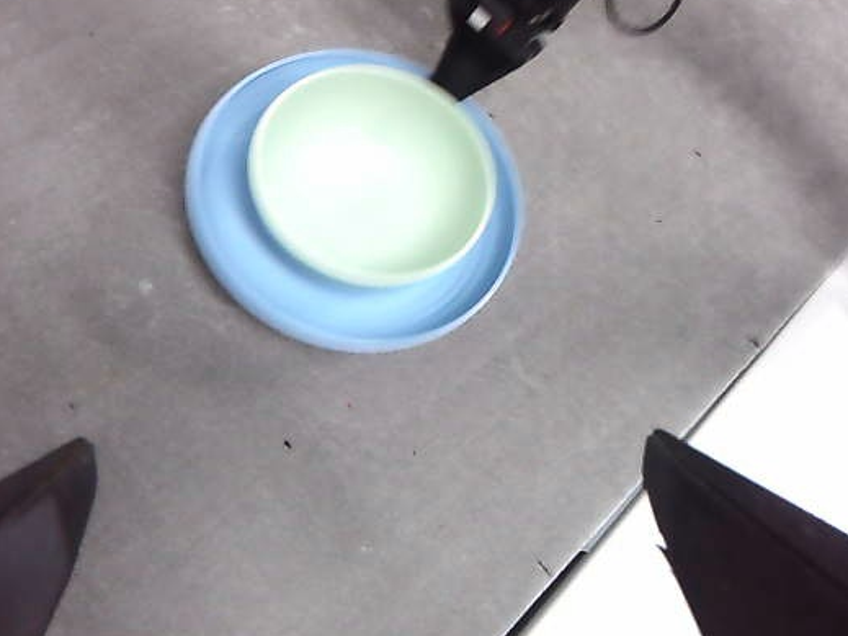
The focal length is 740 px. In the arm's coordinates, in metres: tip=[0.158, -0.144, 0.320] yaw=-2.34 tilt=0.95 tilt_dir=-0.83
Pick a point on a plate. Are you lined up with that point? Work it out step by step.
Plate: at (329, 313)
Going straight down, the gripper lands: below the picture
Offset right in the picture ≈ -0.006 m
Offset up in the picture ≈ 0.183 m
Picture right, in the arm's axes = (cos(yaw), sin(yaw)) = (cos(-2.34), sin(-2.34)) = (-0.696, -0.718)
Picture up, in the arm's axes = (-sin(yaw), cos(yaw)) = (0.718, -0.696)
Move = offset right * picture right + offset up * picture up = -0.006 * (-0.696, -0.718) + 0.183 * (0.718, -0.696) = (0.136, -0.123) m
Target = tip + move = (0.158, -0.144) + (0.136, -0.123) = (0.294, -0.267) m
Distance to move = sqrt(0.136^2 + (-0.123)^2) = 0.183 m
Lined up (within 0.02 m)? 0.183 >= 0.02, so no
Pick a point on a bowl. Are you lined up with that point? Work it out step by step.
Bowl: at (370, 174)
Going straight down, the gripper lands: below the picture
Offset right in the picture ≈ 0.018 m
Offset up in the picture ≈ 0.283 m
Picture right, in the arm's axes = (cos(yaw), sin(yaw)) = (cos(-2.34), sin(-2.34)) = (-0.696, -0.718)
Picture up, in the arm's axes = (-sin(yaw), cos(yaw)) = (0.718, -0.696)
Move = offset right * picture right + offset up * picture up = 0.018 * (-0.696, -0.718) + 0.283 * (0.718, -0.696) = (0.191, -0.210) m
Target = tip + move = (0.158, -0.144) + (0.191, -0.210) = (0.349, -0.354) m
Distance to move = sqrt(0.191^2 + (-0.210)^2) = 0.284 m
Lined up (within 0.02 m)? 0.284 >= 0.02, so no
